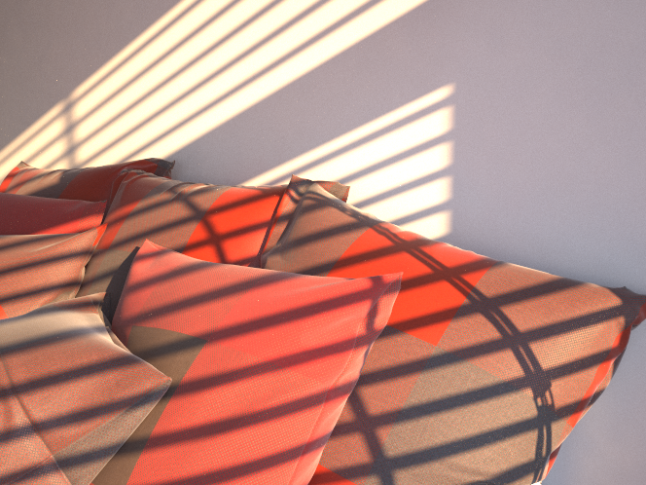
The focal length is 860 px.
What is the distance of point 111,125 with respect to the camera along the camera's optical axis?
2675 mm

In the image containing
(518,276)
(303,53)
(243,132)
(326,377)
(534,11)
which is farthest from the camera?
(243,132)

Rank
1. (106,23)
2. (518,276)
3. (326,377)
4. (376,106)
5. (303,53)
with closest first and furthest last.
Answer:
1. (326,377)
2. (518,276)
3. (376,106)
4. (303,53)
5. (106,23)

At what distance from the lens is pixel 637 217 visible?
150 cm

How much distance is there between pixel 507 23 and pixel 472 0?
0.31 feet

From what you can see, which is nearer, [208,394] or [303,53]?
[208,394]

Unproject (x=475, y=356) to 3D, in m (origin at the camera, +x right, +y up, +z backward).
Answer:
(0.24, -0.18, -1.38)

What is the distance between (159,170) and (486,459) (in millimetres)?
1328

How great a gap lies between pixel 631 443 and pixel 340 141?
35.0 inches

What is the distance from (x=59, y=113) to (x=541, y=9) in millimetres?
1843

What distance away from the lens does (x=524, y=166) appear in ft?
5.40

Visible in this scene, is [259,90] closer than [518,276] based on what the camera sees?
No

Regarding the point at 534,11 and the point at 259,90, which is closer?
the point at 534,11

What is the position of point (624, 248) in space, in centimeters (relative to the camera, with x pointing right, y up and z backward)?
(53, -1, -153)

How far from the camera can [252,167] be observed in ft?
7.27

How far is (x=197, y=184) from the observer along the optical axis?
2.05 metres

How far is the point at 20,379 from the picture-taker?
1.35 m

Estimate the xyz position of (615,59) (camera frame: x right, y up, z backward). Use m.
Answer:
(0.50, 0.31, -1.49)

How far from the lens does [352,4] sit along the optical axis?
6.22ft

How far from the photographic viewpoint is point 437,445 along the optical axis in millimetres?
1340

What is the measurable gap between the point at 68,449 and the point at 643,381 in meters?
0.99

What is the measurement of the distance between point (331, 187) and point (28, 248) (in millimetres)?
733

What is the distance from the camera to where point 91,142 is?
9.11 ft
